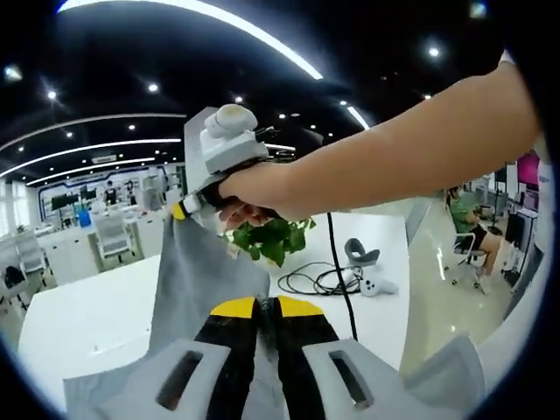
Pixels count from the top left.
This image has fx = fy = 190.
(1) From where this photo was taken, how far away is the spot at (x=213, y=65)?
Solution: Maybe 2.036 meters.
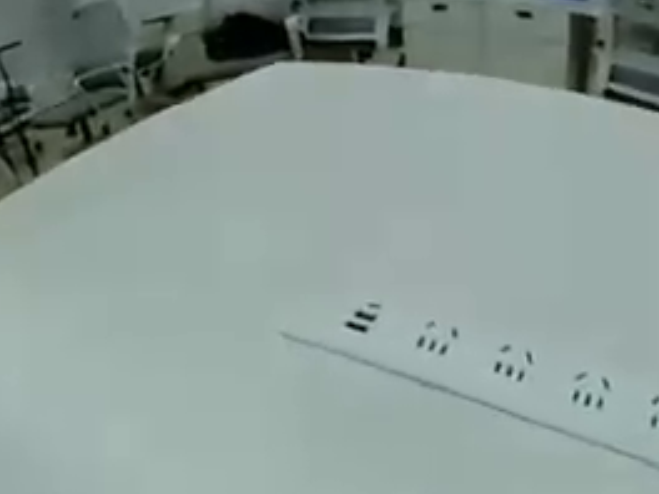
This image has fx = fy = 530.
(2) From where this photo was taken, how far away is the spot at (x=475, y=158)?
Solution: Maybe 0.484 meters.
